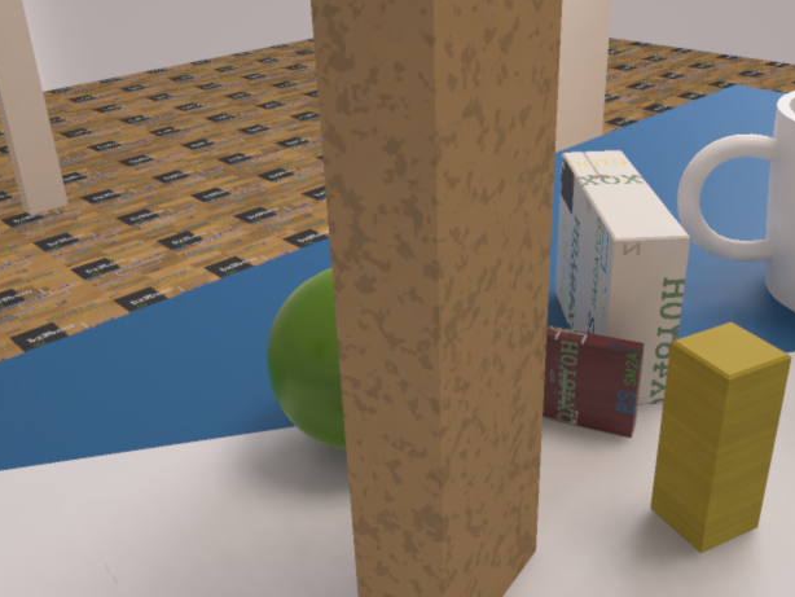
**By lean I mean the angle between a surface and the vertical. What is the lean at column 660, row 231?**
88°

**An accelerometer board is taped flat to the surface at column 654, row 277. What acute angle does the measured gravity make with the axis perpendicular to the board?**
90°

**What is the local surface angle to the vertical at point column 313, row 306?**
54°

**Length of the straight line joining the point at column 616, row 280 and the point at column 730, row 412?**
7.9 cm

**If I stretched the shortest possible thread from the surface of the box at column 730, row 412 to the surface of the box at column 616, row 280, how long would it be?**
4.8 cm

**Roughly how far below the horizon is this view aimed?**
28°

